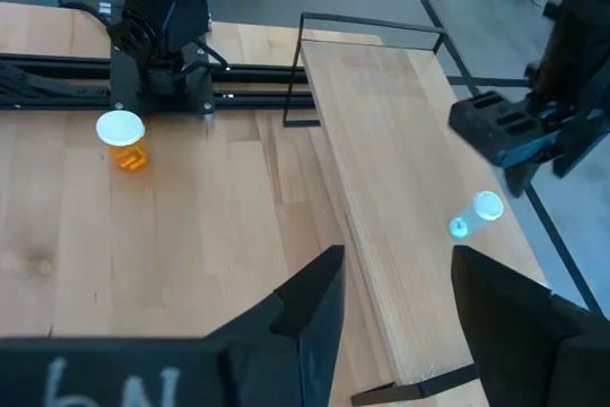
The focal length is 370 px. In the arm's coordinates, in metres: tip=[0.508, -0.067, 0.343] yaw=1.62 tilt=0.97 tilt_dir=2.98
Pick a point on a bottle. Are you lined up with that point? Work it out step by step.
Bottle: at (485, 210)
Going straight down, the gripper lands at: (275, 390)
Gap right in the picture ≈ 0.151 m
Gap up in the picture ≈ 0.131 m
Picture right, in the arm's axes = (cos(yaw), sin(yaw)) = (cos(1.62), sin(1.62)) = (-0.049, 0.999)
Picture up, in the arm's axes = (-sin(yaw), cos(yaw)) = (-0.999, -0.049)
Move = gap right × picture right + gap up × picture up = 0.151 × (-0.049, 0.999) + 0.131 × (-0.999, -0.049) = (-0.138, 0.144) m
New position = tip + move = (0.508, -0.067) + (-0.138, 0.144) = (0.370, 0.077) m
Distance to move = √((-0.138)² + 0.144²) = 0.199 m
Lined up (within 0.02 m)? 0.199 ≥ 0.02, so no
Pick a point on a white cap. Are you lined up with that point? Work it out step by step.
White cap: at (120, 128)
Going straight down, the gripper lands at: (275, 390)
Gap right in the picture ≈ -0.213 m
Gap up in the picture ≈ 0.245 m
Picture right, in the arm's axes = (cos(yaw), sin(yaw)) = (cos(1.62), sin(1.62)) = (-0.049, 0.999)
Picture up, in the arm's axes = (-sin(yaw), cos(yaw)) = (-0.999, -0.049)
Move = gap right × picture right + gap up × picture up = -0.213 × (-0.049, 0.999) + 0.245 × (-0.999, -0.049) = (-0.234, -0.225) m
New position = tip + move = (0.508, -0.067) + (-0.234, -0.225) = (0.274, -0.292) m
Distance to move = √((-0.234)² + (-0.225)²) = 0.325 m
Lined up (within 0.02 m)? 0.325 ≥ 0.02, so no
